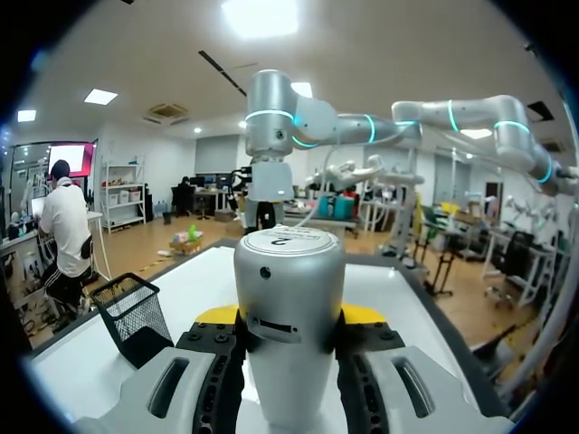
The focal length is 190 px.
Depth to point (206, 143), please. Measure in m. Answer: roughly 5.190 meters
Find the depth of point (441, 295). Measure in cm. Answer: roughly 156.7 centimeters
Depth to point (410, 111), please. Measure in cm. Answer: roughly 45.1 centimeters
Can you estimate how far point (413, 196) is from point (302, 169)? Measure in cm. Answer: roughly 355.8 centimeters
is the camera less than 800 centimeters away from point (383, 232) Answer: yes
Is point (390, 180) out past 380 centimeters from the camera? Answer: no
